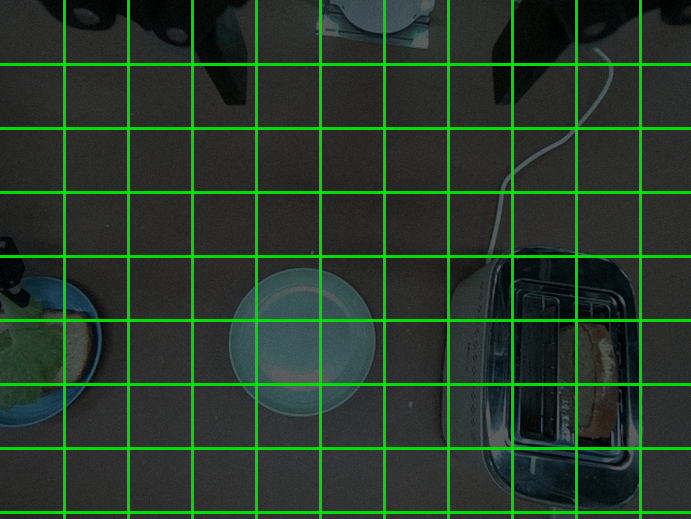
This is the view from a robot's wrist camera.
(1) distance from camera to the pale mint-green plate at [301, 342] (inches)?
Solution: roughly 23.0 inches
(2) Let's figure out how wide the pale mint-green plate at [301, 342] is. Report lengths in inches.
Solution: roughly 7.9 inches
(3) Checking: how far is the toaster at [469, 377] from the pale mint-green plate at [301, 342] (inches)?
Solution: roughly 9.2 inches
